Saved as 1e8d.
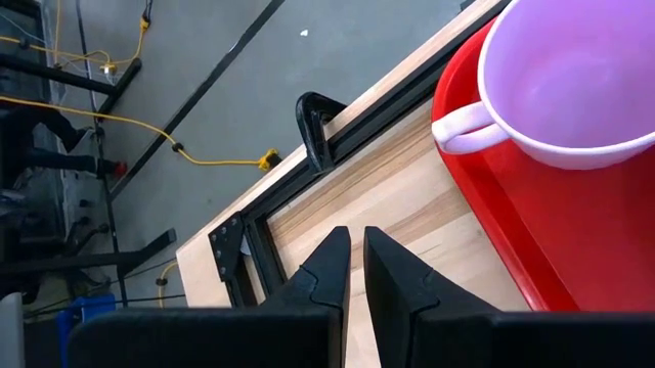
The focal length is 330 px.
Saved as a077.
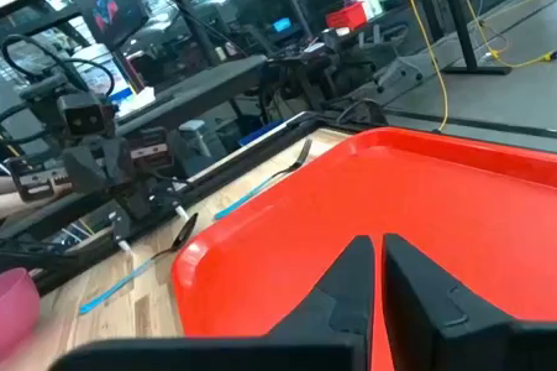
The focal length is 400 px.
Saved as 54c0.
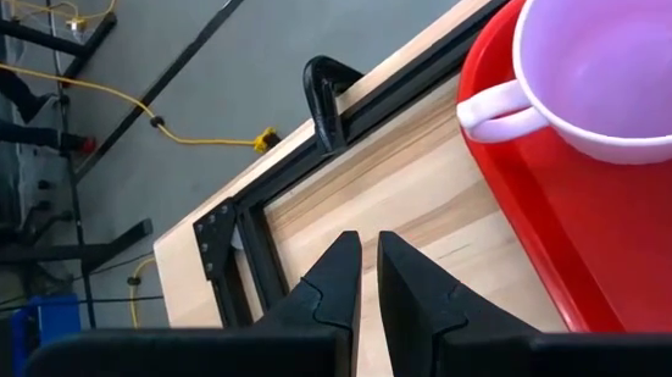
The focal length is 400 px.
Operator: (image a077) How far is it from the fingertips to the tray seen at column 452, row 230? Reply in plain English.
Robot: The tray seen at column 452, row 230 sits 27.7 centimeters from the gripper's fingertips.
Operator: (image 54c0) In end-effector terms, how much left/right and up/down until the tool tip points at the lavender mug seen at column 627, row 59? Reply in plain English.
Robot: Pointing the fingers straight at the lavender mug seen at column 627, row 59 calls for a shift of 14.4 centimeters to the right and 4.7 centimeters up.
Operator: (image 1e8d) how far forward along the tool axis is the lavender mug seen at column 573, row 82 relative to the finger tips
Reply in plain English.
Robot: The remaining forward travel before the fingers are even with the lavender mug seen at column 573, row 82 is 12.1 centimeters.
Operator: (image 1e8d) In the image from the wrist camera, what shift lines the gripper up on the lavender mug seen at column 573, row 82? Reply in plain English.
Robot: The planar move that aligns the end effector with the lavender mug seen at column 573, row 82 is 14.3 centimeters to the right and 4.7 centimeters up.
